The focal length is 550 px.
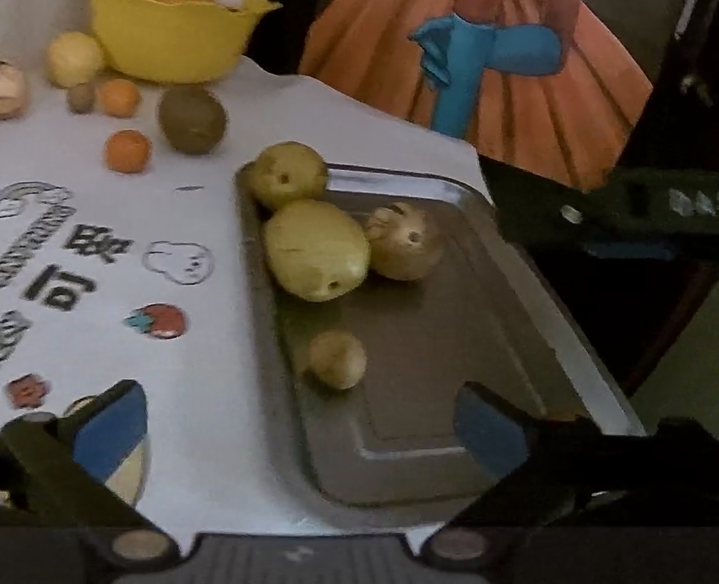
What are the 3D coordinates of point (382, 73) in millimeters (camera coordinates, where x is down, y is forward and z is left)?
(-358, 839, -44)

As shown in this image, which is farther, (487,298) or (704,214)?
(487,298)

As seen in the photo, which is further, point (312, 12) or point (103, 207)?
point (312, 12)

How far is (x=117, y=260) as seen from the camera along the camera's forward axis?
278 mm

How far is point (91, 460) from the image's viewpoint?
10.1 centimetres

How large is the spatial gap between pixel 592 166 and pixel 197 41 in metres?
0.73

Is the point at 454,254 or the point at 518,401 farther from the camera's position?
the point at 454,254

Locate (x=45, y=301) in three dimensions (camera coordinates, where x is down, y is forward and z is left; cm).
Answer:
(0.7, 23.5, 15.4)

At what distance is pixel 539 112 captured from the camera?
857mm

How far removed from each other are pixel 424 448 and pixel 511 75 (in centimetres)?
75.4

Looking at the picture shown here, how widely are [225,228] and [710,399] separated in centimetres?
77.1

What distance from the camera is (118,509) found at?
0.217ft

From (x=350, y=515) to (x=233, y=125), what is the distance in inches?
15.02

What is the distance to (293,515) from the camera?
19.6 cm

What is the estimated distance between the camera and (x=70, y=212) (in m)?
0.30

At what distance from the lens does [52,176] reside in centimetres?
31.8

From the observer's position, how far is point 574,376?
307 millimetres
